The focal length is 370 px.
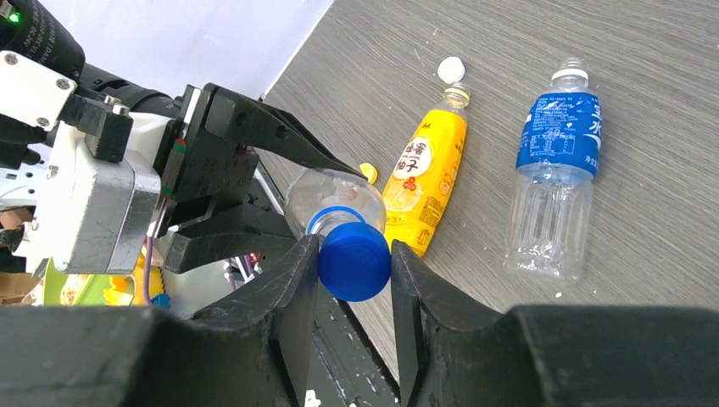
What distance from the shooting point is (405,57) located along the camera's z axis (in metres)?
0.52

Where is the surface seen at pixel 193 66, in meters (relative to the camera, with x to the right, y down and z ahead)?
(-0.309, -0.255, 0.671)

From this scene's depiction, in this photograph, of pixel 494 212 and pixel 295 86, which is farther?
pixel 295 86

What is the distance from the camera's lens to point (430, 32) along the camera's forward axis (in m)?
0.50

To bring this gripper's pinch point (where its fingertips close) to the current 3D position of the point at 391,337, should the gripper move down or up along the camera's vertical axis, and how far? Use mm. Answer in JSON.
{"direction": "down", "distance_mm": 136}

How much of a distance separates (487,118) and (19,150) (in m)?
0.41

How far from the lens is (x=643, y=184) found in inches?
12.54

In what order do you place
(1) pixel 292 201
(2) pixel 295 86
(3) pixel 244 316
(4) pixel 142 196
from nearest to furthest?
(3) pixel 244 316, (4) pixel 142 196, (1) pixel 292 201, (2) pixel 295 86

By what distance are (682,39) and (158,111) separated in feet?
1.43

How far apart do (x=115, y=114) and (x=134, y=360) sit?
0.384ft

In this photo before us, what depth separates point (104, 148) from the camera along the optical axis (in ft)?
0.41

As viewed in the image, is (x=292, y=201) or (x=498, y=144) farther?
(x=498, y=144)

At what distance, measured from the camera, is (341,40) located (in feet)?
2.01

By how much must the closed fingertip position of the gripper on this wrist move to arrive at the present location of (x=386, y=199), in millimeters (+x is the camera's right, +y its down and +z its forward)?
(30, -22, 254)

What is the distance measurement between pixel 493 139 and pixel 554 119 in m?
0.09

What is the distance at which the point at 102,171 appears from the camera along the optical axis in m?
0.12

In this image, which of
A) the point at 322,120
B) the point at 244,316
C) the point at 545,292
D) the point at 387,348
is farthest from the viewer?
the point at 322,120

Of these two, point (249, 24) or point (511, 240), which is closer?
point (511, 240)

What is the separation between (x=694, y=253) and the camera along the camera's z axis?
288mm

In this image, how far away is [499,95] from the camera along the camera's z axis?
0.42 metres

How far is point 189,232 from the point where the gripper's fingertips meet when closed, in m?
0.10

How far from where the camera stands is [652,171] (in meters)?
0.32

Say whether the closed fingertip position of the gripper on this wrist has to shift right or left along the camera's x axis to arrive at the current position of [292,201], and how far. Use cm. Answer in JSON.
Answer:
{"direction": "left", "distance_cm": 3.8}

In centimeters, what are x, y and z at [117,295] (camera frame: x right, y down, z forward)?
(-47.1, 17.5, 70.1)

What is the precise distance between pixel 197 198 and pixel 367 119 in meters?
0.36

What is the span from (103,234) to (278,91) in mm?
600

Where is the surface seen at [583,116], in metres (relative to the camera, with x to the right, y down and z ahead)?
(0.190, -0.075, 0.311)
